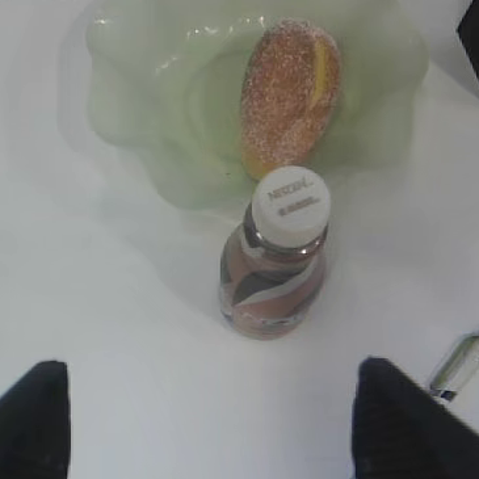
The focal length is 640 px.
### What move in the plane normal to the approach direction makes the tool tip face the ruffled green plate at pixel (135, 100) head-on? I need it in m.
left 0.048 metres and up 0.002 metres

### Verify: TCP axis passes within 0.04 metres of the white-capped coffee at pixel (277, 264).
no

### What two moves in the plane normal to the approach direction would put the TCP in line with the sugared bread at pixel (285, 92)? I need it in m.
right 0.048 metres and up 0.013 metres

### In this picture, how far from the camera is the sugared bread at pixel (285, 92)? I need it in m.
about 0.396 metres

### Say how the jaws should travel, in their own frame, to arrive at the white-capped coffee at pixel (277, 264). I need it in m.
right 0.031 metres, down 0.043 metres and forward 0.164 metres

